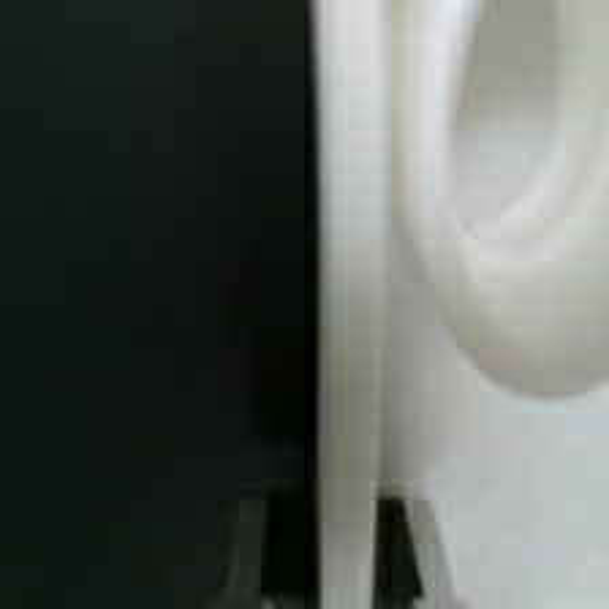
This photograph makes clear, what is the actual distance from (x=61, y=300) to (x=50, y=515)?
3.0 centimetres

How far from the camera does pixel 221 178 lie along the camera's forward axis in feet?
0.219

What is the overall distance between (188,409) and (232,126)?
29 mm

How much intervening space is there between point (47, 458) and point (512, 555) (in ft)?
0.334

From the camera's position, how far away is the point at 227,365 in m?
0.073

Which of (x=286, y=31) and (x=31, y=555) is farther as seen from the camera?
(x=31, y=555)

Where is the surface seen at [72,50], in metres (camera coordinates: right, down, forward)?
(-0.042, -0.025, 0.076)

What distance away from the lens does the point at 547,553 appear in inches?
3.69

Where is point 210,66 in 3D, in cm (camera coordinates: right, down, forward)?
(-1.5, -2.0, 6.7)

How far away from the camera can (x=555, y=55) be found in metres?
0.072

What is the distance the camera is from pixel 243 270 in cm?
7.0

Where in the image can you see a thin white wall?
(349,327)

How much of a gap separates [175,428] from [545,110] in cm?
7.1

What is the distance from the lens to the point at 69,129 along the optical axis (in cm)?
7.8

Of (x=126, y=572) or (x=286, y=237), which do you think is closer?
(x=286, y=237)

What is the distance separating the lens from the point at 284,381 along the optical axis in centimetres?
7.3

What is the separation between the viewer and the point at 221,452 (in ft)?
0.251
